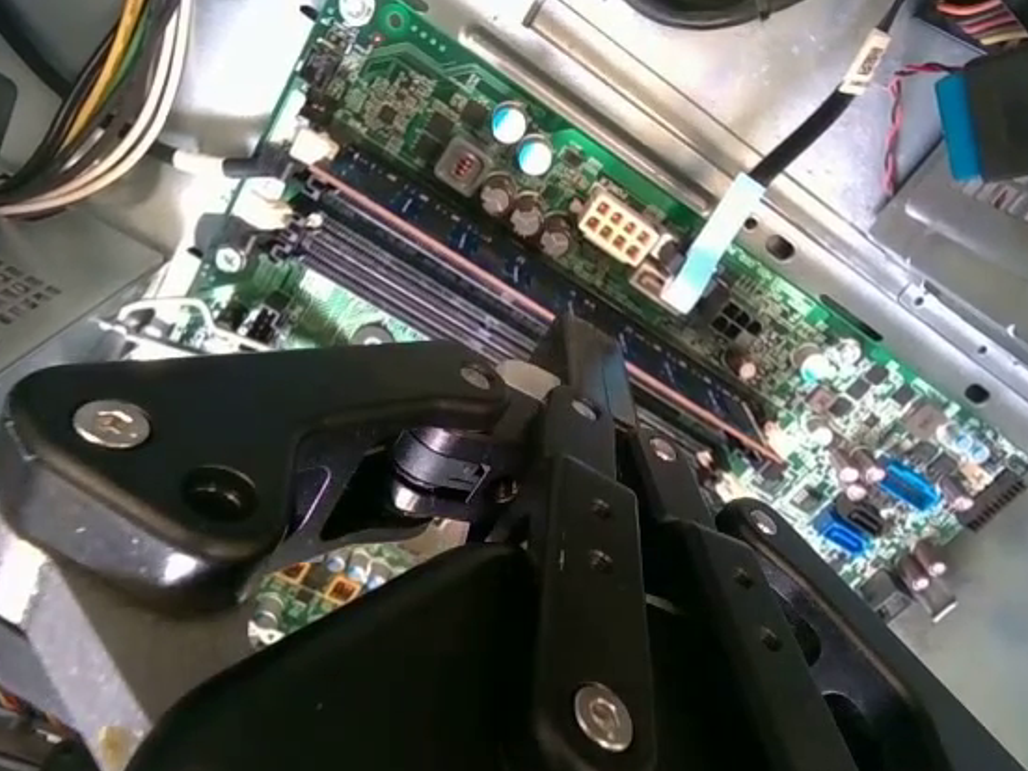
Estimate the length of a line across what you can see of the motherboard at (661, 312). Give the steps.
True size ≈ 24.4 cm
Opposite edges: (268, 134), (1020, 476)
Size in the image = √((1020 − 268)² + (476 − 134)²) = 826 px
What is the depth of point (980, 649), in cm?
22.2
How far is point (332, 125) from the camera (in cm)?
17.7
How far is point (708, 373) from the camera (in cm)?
20.7
